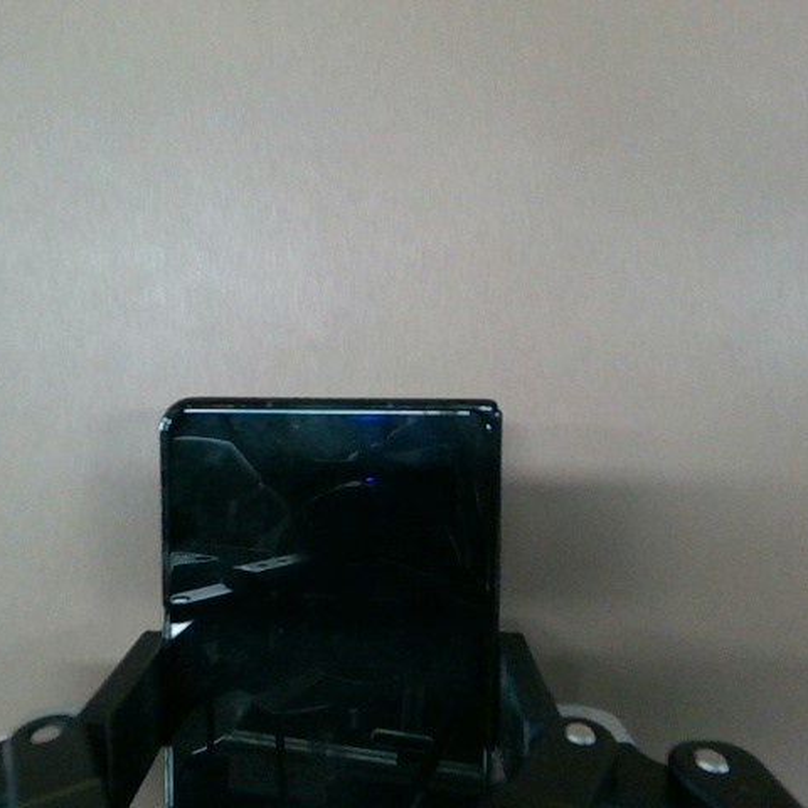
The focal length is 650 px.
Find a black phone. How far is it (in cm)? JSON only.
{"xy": [332, 526], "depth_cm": 13.4}
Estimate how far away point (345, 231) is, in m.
0.162
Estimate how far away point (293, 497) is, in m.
0.134
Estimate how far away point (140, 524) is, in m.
0.162
